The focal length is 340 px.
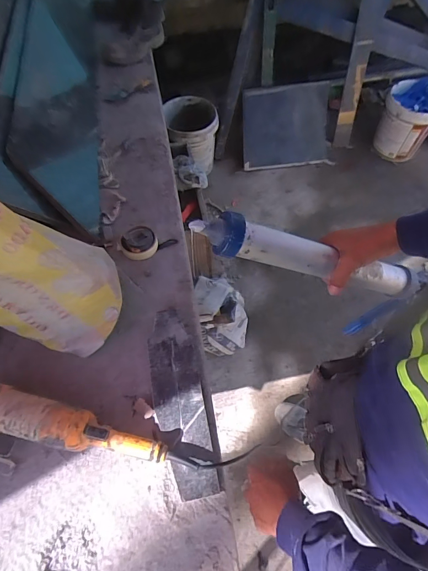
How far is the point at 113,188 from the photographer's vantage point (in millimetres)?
877

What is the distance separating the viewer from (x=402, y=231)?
50.5 cm

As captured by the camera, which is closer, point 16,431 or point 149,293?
point 16,431

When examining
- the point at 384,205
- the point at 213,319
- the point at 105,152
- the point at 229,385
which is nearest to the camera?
the point at 105,152

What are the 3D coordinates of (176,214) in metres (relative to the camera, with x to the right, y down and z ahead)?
(-0.090, -0.171, 0.833)

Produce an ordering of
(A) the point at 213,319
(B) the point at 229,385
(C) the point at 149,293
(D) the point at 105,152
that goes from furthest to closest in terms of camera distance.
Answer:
(B) the point at 229,385, (A) the point at 213,319, (D) the point at 105,152, (C) the point at 149,293

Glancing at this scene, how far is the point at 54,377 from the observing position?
640 millimetres

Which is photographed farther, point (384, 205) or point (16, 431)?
point (384, 205)

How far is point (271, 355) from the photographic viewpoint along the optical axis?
1.422 meters

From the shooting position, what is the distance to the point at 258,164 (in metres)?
2.116

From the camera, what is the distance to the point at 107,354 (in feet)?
2.165

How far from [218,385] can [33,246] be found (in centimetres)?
100.5

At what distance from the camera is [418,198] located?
6.009ft

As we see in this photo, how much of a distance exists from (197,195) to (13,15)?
2.866 feet

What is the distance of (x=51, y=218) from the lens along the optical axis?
78.5 cm

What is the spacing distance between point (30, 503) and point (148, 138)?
0.886 meters

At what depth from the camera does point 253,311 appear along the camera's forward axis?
62.24 inches

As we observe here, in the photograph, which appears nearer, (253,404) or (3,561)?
(3,561)

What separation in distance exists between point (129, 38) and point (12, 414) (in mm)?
1258

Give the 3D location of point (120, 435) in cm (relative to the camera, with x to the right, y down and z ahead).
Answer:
(-14.7, 23.6, 54.1)

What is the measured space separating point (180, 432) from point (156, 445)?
0.159 ft

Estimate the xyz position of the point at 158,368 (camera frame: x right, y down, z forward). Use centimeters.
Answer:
(-10.1, 14.9, 61.8)

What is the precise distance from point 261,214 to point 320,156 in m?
0.864
